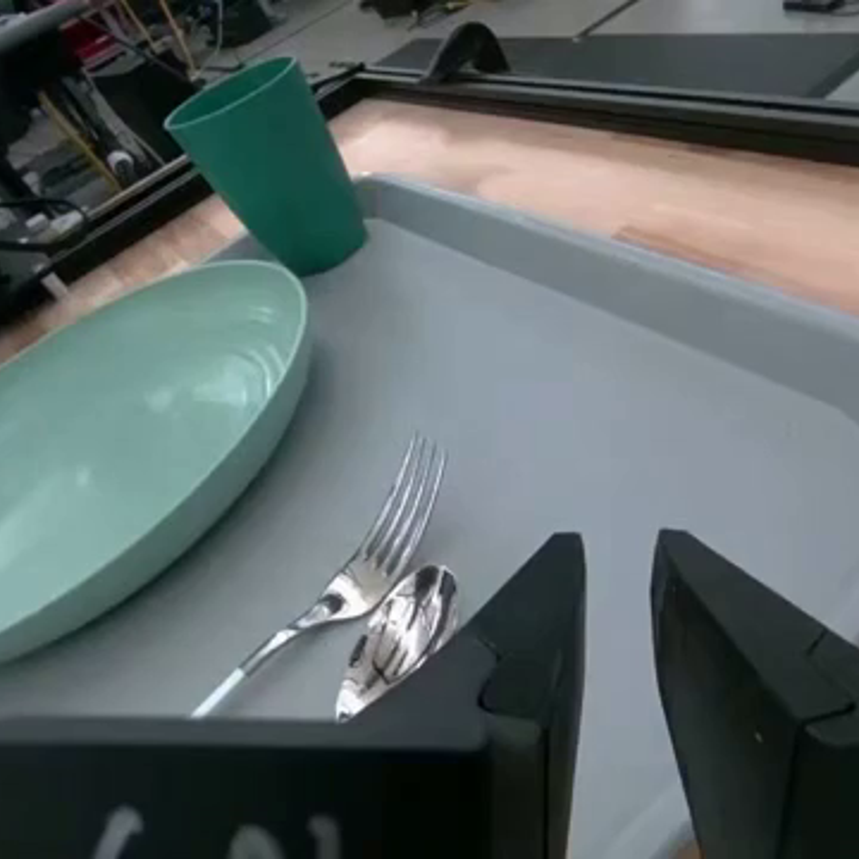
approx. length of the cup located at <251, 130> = 11.6 cm.
